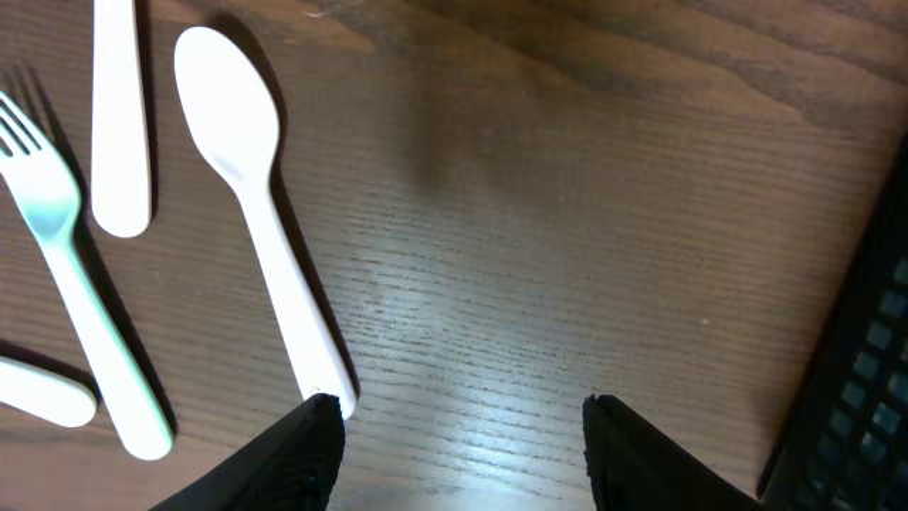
> Which direction, right or left, would a robot push the loose spoon at pixel (263, 226) to get it to the fork at pixel (64, 270)? Answer in JSON.
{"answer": "left"}
> Would the fingertips undershoot the level of the loose spoon at pixel (263, 226) were the gripper moved 20 cm forward along its axis? Answer in JSON.
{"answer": false}
> Is a 4 cm forward movement of the gripper going to overshoot the fork at pixel (64, 270) with the fingertips? Answer in JSON.
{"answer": false}
